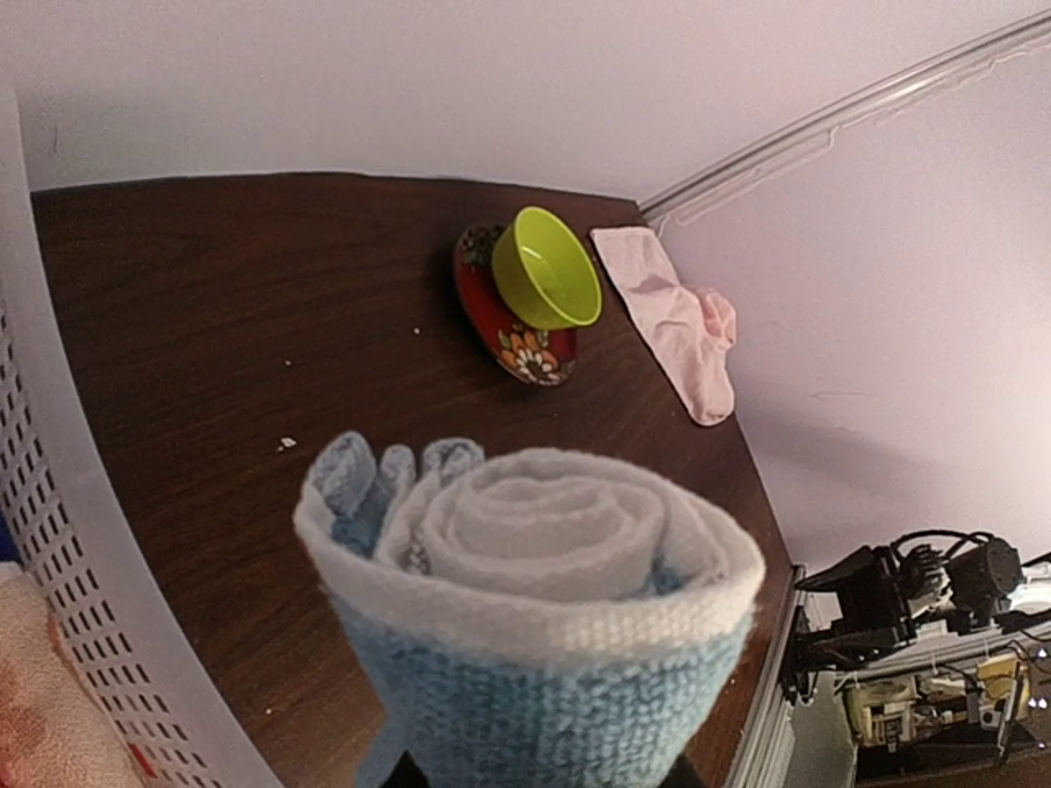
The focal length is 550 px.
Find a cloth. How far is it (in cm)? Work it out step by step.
Position in the image: (687, 324)
Endpoints: (629, 227), (733, 396)
Apparent size = sqrt((733 - 629)^2 + (396 - 227)^2) = 198 px
Actual size ≈ 29.2 cm
Distance from the camera = focal length * actual size / apparent size = 550 * 29.2 / 198 = 81.1 cm
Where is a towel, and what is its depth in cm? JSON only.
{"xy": [608, 652], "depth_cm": 5.3}
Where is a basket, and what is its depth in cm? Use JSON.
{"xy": [59, 508], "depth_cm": 11.8}
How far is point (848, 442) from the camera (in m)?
0.857
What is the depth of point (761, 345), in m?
0.900
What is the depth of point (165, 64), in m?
0.184
